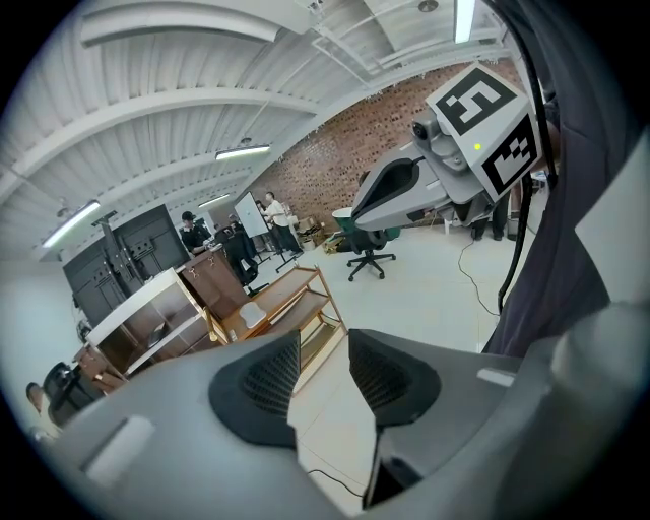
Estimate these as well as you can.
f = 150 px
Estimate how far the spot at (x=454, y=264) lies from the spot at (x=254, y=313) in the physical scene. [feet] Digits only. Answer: 6.2
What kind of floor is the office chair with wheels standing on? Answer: It is standing on a pale, shiny tiled floor.
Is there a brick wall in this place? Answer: Yes, there is a reddish-brown brick wall in the background.
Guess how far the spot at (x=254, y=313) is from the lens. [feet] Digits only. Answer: 2.5
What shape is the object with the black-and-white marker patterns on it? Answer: It is shaped like a cube, with flat square faces.
